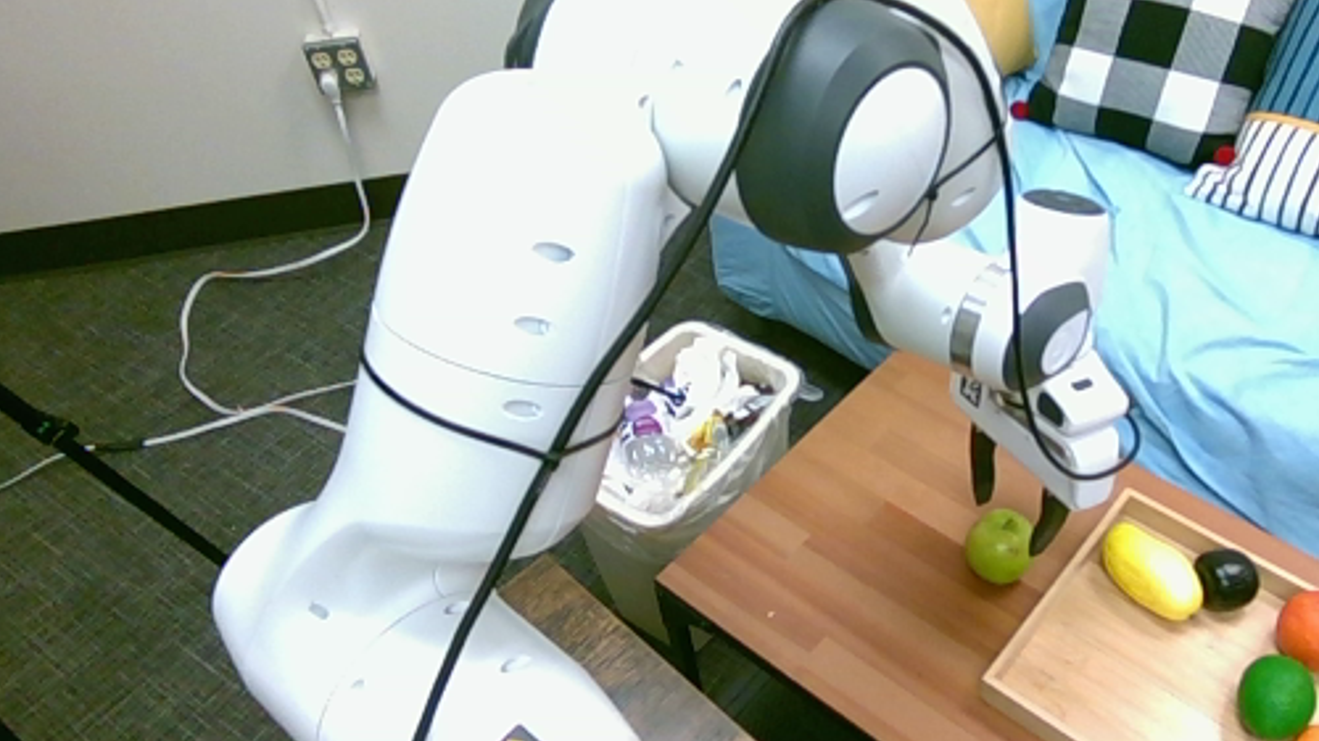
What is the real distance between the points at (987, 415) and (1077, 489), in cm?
13.3
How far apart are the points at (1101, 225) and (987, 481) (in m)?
0.312
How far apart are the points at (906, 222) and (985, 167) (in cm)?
5.6
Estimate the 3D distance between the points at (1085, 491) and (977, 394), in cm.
15.6
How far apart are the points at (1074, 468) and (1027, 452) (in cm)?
7.2
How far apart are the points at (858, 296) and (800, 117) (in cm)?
42.9
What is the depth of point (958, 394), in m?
1.023
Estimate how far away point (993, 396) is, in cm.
97.3
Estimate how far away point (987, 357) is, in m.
0.783
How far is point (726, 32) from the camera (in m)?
0.420
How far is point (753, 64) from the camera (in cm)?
41.0
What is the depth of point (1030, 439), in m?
0.933
